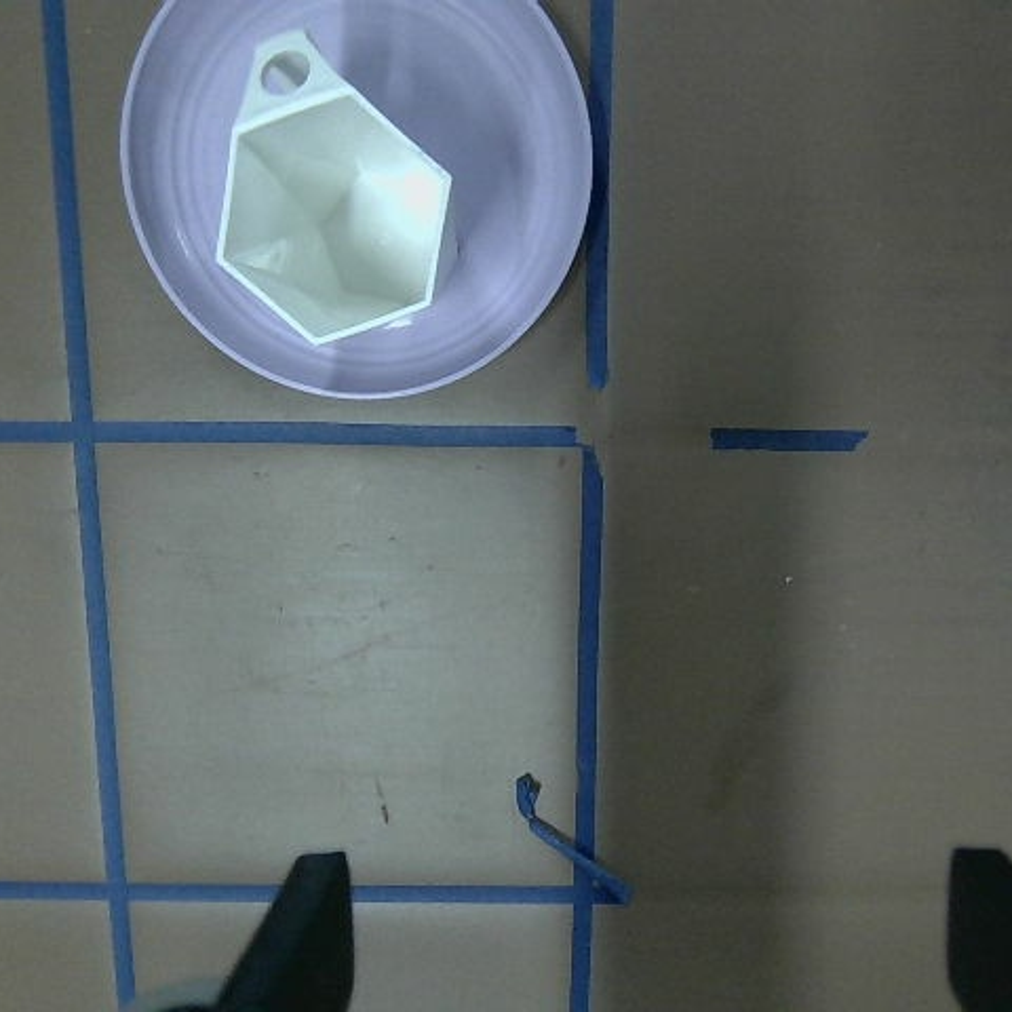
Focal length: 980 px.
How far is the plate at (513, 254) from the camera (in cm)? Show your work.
Physical span: about 19.8 cm
Edge pixels: (127, 200), (589, 200)
Apparent span = 589 - 127 = 462 px
Depth = focal length * physical span / apparent span = 980 * 19.8 / 462 = 42.0 cm
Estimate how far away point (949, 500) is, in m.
0.471
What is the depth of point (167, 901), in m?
0.506
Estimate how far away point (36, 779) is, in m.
0.491
